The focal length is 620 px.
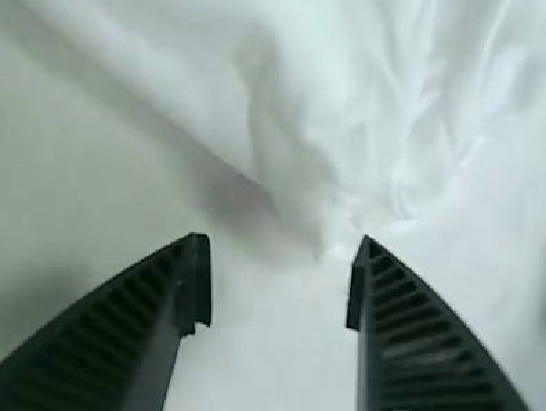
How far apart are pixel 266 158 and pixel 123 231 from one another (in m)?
0.039

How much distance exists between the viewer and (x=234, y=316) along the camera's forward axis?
153 millimetres

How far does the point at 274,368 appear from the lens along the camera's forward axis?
153mm

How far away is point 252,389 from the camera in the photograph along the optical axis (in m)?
0.151

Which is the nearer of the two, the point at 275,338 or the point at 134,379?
the point at 134,379

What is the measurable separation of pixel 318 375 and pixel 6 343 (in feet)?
0.240

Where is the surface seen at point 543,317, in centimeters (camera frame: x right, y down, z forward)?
(7.3, 3.0, 17.5)

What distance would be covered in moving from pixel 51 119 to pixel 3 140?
12 mm

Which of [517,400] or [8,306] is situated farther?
[8,306]

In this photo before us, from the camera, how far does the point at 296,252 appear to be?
6.27 inches

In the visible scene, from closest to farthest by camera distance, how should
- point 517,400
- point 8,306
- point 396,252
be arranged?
point 517,400, point 8,306, point 396,252

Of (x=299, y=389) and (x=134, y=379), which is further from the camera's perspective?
(x=299, y=389)

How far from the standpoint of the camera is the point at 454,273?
6.69 inches

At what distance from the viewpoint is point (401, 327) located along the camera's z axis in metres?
0.104

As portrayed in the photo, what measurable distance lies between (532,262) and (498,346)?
26 millimetres

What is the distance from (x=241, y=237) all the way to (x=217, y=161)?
20mm

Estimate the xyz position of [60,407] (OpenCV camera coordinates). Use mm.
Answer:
(-29, 27, 85)

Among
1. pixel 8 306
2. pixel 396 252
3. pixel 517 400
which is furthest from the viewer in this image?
pixel 396 252

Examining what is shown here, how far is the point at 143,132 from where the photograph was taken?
15.4 cm

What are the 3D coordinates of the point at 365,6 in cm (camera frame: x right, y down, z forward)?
(2.6, -5.6, 17.4)

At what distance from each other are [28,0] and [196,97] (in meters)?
0.049

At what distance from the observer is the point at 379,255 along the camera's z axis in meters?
0.128

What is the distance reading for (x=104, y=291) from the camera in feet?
0.359
